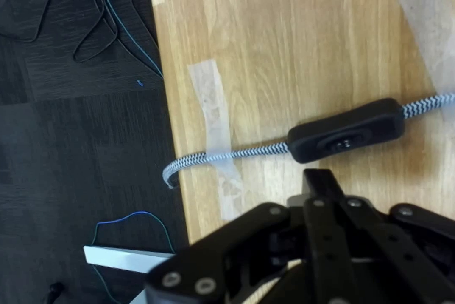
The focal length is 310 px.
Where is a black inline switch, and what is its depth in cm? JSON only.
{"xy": [368, 126], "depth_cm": 14.7}
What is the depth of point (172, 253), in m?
1.183
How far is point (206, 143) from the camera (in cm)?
19.8
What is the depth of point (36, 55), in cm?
113.9
